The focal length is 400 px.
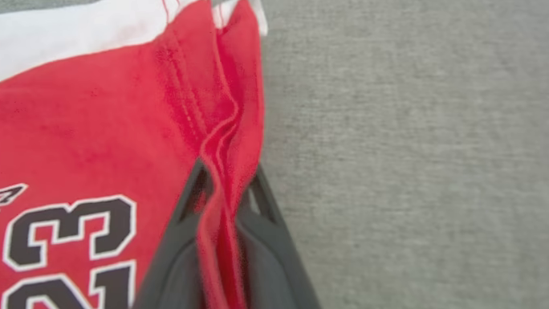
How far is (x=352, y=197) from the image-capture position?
0.118 metres

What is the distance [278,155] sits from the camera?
0.403 feet

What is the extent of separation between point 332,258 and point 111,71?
0.295 ft

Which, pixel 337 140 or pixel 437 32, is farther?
pixel 437 32

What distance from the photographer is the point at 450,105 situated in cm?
13.5

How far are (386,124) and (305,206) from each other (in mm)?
39

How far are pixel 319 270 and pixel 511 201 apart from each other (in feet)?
0.197

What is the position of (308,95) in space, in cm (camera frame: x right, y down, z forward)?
(1.1, -2.0, 13.4)

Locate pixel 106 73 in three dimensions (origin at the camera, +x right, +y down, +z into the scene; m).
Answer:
(-0.055, -0.027, 0.123)

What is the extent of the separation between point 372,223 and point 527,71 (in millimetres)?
82

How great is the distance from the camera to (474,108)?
13.5cm

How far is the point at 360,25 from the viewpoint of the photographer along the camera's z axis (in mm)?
152

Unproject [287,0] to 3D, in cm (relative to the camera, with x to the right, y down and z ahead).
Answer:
(0.5, -6.2, 15.7)

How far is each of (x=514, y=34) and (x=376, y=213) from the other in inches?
3.67

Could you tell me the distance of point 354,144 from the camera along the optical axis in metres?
0.126

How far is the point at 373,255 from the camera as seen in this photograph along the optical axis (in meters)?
0.111

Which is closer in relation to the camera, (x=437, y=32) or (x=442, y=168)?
(x=442, y=168)

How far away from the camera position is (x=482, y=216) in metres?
0.118

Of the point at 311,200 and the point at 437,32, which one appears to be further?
the point at 437,32

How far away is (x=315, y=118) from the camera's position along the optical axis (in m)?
0.130

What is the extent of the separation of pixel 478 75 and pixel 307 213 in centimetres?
8.0
